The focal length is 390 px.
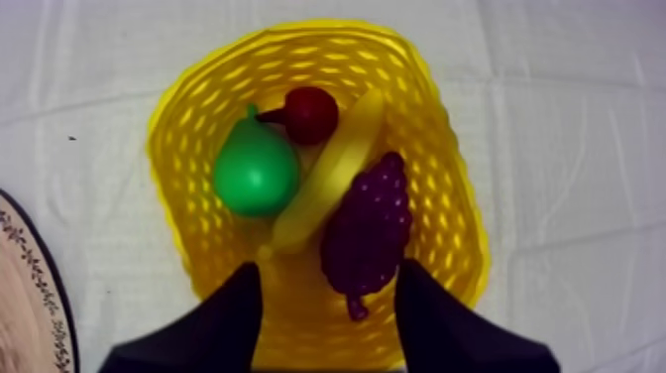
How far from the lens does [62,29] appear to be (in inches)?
11.83

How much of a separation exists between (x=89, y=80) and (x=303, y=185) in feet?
0.787

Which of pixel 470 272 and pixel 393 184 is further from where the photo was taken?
pixel 393 184

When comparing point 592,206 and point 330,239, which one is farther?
point 592,206

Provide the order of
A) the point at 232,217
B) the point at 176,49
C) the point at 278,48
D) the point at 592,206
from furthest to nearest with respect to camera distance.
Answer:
the point at 592,206, the point at 176,49, the point at 232,217, the point at 278,48

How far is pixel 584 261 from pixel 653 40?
1.092ft

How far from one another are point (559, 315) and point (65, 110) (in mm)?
544

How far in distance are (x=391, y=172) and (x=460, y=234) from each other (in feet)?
0.228

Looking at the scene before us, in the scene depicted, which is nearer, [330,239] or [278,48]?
[278,48]

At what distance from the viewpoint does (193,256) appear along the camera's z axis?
0.213m

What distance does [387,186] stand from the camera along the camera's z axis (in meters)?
0.284

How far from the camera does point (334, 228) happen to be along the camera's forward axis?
0.286 metres

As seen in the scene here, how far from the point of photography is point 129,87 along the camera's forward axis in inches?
12.15

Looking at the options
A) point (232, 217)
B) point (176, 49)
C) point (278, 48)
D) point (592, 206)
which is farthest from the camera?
point (592, 206)

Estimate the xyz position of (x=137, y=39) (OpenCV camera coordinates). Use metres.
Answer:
(-0.198, -0.143, 0.310)

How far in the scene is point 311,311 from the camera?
0.295 metres

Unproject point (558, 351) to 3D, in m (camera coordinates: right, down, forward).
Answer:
(0.232, 0.177, 0.344)

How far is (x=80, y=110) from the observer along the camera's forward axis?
11.91 inches

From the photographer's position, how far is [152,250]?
1.008 feet

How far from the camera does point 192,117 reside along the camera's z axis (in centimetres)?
24.0

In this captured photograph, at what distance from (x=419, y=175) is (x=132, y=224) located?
0.250 m

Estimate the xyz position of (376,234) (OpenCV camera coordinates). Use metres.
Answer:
(0.023, 0.033, 0.278)

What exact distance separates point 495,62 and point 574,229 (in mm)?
191
